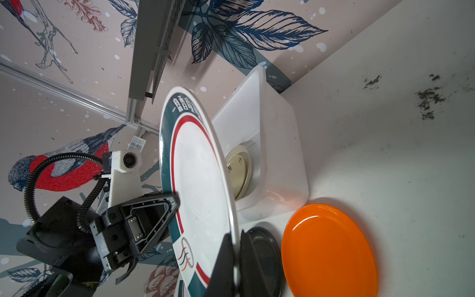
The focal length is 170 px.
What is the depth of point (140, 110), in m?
0.77
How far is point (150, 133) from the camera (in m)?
0.87
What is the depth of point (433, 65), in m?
0.24
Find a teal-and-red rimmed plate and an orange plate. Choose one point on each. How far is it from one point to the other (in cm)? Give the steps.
Teal-and-red rimmed plate: pixel (195, 177), depth ≈ 16.3 cm
Orange plate: pixel (329, 264), depth ≈ 26.0 cm
Difference across the image ≈ 23.5 cm
Depth difference = 26.0 - 16.3 = 9.7 cm
Distance = sqrt(difference across the image^2 + depth difference^2) = sqrt(23.5^2 + 9.7^2) = 25.4 cm
